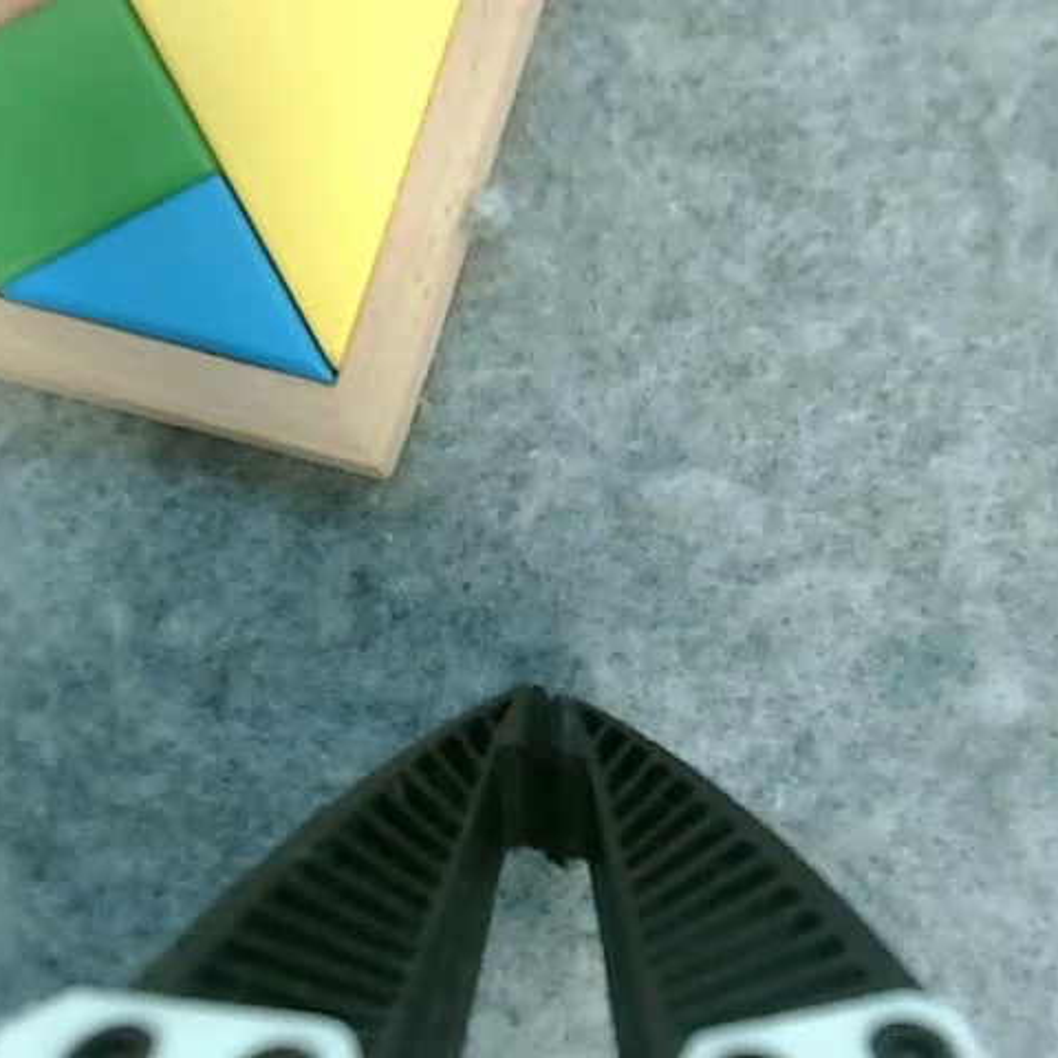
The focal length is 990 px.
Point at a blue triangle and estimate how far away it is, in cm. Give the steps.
Position in the image: (181, 274)
Opposite edges: (167, 338), (210, 177)
Size in the image = sqrt((210 - 167)**2 + (338 - 177)**2) = 167 px
True size ~ 2.3 cm
Distance = focal length * true size / size in the image = 990 * 2.3 / 167 = 13.6 cm
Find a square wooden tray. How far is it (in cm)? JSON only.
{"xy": [349, 424], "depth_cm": 13.0}
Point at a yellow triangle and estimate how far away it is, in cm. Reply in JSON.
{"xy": [305, 89], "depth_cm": 13.6}
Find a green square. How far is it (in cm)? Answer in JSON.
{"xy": [54, 131], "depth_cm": 13.4}
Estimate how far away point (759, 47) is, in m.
0.148
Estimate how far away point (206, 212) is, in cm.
13.2
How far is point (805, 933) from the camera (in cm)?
8.6
